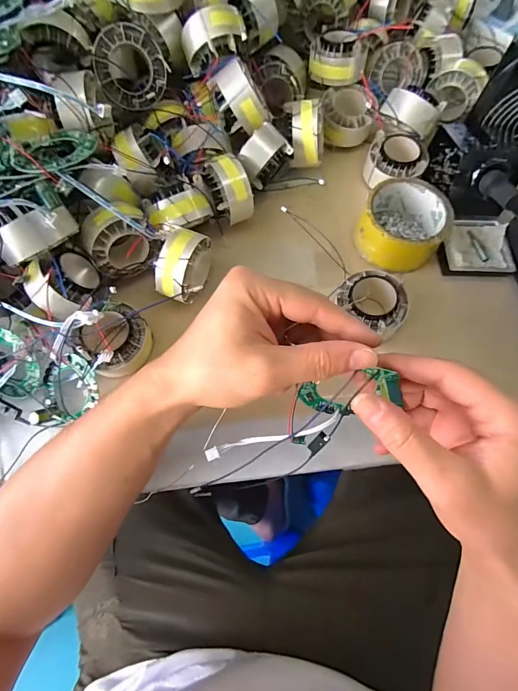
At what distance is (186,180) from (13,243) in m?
0.157

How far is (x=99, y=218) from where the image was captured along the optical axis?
12.56 inches

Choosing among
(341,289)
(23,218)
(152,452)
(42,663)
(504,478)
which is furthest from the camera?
(42,663)

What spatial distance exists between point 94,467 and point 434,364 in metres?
0.227

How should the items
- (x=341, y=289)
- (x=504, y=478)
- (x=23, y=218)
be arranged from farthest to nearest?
(x=341, y=289), (x=23, y=218), (x=504, y=478)

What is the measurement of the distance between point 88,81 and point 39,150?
0.077 m

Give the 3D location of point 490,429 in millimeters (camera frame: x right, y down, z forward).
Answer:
(129, 47, 200)

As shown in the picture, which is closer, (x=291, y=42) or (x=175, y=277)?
(x=175, y=277)

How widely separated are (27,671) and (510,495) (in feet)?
3.909

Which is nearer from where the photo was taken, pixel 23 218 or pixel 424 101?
pixel 23 218

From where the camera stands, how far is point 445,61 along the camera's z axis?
434 mm

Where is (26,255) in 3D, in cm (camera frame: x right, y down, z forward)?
(-18.8, -7.3, 29.1)

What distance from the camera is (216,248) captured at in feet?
1.261

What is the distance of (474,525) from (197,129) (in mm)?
397

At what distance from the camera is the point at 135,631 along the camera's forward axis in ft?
1.324

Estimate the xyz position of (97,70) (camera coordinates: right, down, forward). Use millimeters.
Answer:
(-154, -261, 342)

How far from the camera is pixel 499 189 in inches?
13.35

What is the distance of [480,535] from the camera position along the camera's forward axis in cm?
19.3

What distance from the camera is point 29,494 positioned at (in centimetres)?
23.9

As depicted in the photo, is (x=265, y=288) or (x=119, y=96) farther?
(x=119, y=96)

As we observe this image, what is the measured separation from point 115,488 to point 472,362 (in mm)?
349

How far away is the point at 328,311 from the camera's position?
0.707ft

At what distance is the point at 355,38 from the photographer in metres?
0.395
